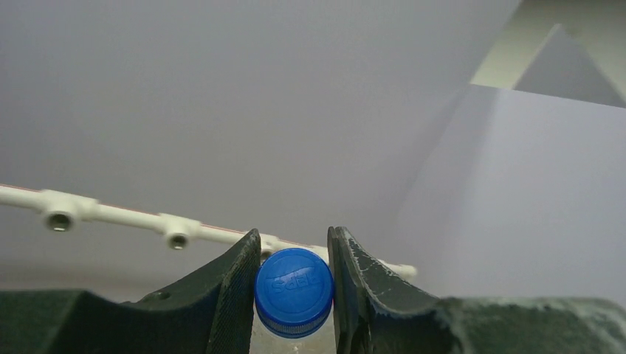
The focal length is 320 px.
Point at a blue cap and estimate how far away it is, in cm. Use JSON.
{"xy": [294, 289], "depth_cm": 11.2}
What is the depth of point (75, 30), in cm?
52.8
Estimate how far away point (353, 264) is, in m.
0.097
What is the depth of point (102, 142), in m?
0.606
